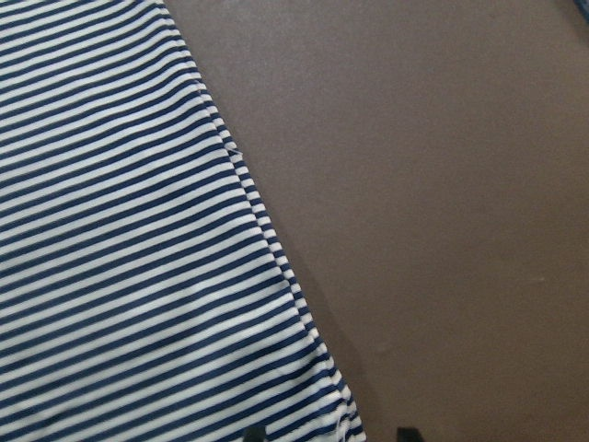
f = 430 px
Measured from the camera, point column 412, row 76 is 203 mm away.
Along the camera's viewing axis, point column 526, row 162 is 195 mm out.
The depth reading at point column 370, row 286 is 182 mm.
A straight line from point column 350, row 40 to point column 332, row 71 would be 19 mm long.
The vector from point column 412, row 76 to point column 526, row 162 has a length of 66 mm.
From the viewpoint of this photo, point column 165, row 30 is 200 mm away.
